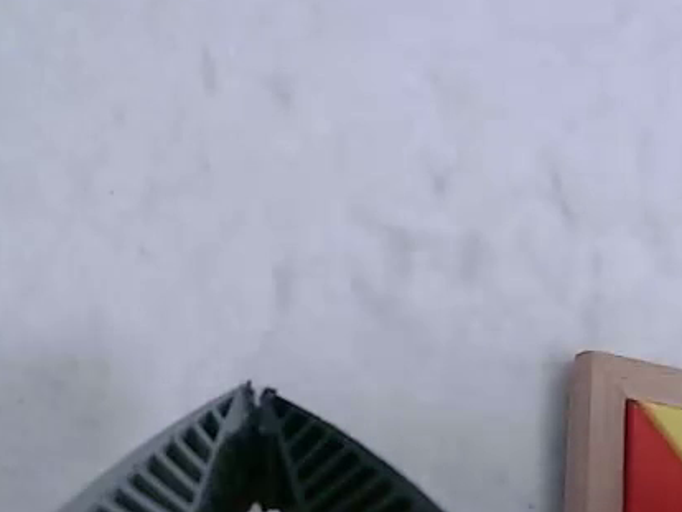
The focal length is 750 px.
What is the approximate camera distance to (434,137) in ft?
0.577

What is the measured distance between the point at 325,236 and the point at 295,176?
1.5 cm

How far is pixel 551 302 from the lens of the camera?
0.565 ft

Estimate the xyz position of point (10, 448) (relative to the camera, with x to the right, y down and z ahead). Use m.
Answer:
(-0.061, 0.036, 0.135)

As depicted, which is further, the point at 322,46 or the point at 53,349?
the point at 322,46

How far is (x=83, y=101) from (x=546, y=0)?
0.117 metres

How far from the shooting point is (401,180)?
17.1cm

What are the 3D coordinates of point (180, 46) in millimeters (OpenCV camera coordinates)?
(-36, -47, 166)

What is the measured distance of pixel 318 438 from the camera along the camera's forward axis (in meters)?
0.116

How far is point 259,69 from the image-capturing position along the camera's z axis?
6.67 inches

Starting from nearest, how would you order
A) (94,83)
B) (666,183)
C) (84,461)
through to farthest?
(84,461)
(94,83)
(666,183)

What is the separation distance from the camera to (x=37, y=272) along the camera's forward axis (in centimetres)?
14.5

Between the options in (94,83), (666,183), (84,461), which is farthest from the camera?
(666,183)

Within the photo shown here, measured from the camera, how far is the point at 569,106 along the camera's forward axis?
0.188m

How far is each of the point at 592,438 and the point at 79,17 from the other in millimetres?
140

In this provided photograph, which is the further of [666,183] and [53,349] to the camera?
[666,183]

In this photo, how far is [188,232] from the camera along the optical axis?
0.155 meters

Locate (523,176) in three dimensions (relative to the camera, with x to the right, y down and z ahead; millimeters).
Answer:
(42, -18, 179)

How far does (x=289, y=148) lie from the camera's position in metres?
0.166

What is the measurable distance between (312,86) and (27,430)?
9.5 cm

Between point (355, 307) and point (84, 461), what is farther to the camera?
point (355, 307)

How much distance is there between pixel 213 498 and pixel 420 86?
0.370 feet

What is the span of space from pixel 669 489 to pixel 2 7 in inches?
6.77
